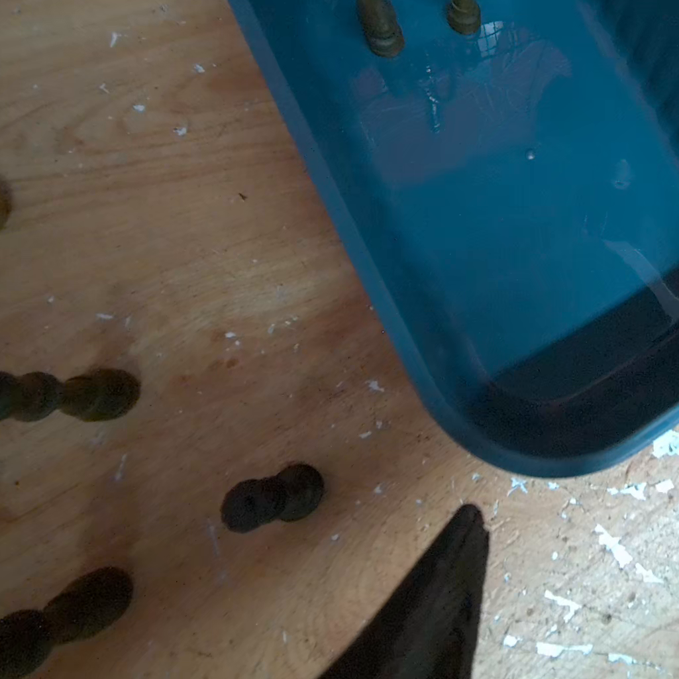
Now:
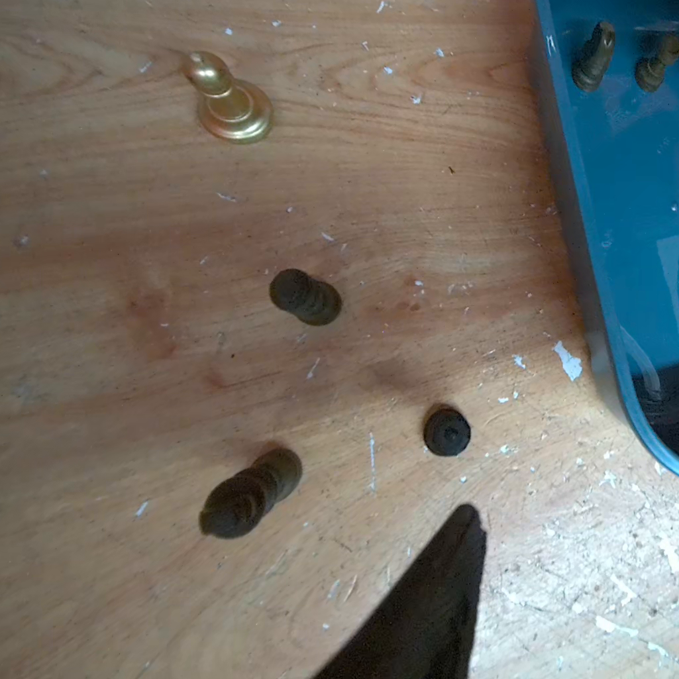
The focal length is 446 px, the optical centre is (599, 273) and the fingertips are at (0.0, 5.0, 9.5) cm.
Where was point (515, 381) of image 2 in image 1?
[375, 410]
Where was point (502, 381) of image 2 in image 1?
[359, 414]
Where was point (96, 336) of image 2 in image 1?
out of view
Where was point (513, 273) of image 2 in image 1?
[346, 289]
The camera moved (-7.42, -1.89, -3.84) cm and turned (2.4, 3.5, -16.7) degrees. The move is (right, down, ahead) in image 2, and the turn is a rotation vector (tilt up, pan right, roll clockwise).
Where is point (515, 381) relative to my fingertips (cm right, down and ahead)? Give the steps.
Same point in image 1: (375, 410)
Lens distortion: small
With the camera's turn undone = (375, 410) rotated by (-2.4, -3.5, 16.7) degrees = (303, 358)
Parallax in x = 303 - 515 = -212 px
Pixels from centre = 303 - 599 = -296 px
Depth = (focal length * move right - pixels from centre * move ahead) / parallax = (446 * (-7.42) - (-296) * (-3.84)) / (-212) = (-3309.32 - 1136.64) / (-212) = -4445.96 / (-212) = 21.0 cm
Right of the camera ≈ -4.0 cm
Down from the camera ≈ 4.8 cm
Offset = (right, down, depth) - fingertips = (-4.0, 4.8, 21.0) - (0.0, 5.0, 9.5) = (-4.0, -0.2, 11.5) cm
Between the fingers? no
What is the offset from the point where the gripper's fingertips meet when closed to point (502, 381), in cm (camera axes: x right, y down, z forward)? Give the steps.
Same point in image 1: (359, 414)
Lens distortion: small
With the camera's turn undone = (359, 414) rotated by (-2.4, -3.5, 16.7) degrees = (285, 357)
Parallax in x = 285 - 502 = -217 px
Pixels from centre = 285 - 599 = -314 px
Depth = (focal length * move right - pixels from centre * move ahead) / parallax = (446 * (-7.42) - (-314) * (-3.84)) / (-217) = (-3309.32 - 1205.76) / (-217) = -4515.08 / (-217) = 20.8 cm
Right of the camera ≈ -4.5 cm
Down from the camera ≈ 4.7 cm
Offset = (right, down, depth) - fingertips = (-4.5, 4.7, 20.8) - (0.0, 5.0, 9.5) = (-4.5, -0.3, 11.3) cm
Between the fingers? no
